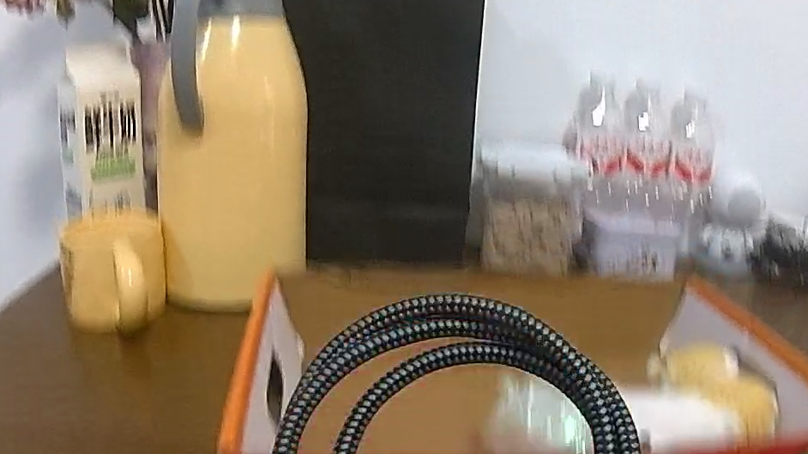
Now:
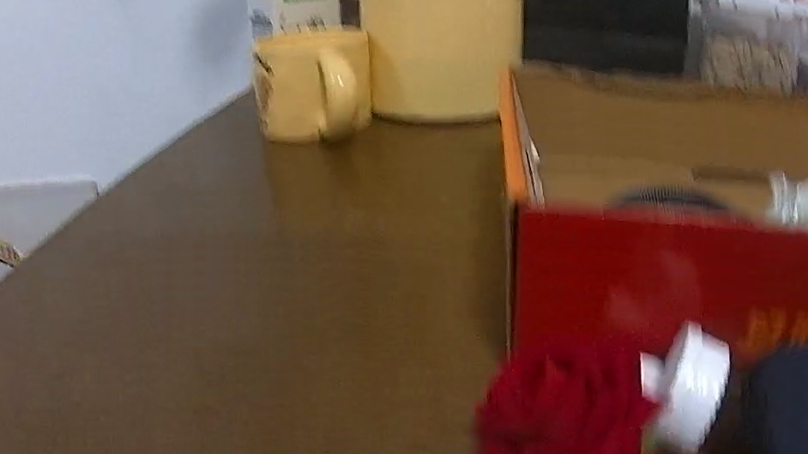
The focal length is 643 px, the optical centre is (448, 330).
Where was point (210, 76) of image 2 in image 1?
[34, 234]
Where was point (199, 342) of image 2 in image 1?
out of view
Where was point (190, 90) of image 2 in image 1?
[17, 247]
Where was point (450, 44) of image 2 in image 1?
[235, 234]
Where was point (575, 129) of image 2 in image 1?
[337, 325]
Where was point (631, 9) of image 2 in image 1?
[415, 180]
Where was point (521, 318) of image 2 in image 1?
out of view
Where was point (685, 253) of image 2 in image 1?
out of view
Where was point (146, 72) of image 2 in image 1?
out of view
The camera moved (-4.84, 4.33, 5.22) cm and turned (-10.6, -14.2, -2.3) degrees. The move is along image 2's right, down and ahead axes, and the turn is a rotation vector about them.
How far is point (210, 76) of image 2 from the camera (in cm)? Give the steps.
Match in image 1: (34, 234)
Lens distortion: too large to triangulate
Depth by eye: about 77.5 cm
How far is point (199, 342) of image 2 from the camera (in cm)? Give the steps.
Match in image 1: out of view, so can't triangulate
Depth by eye: about 26.8 cm
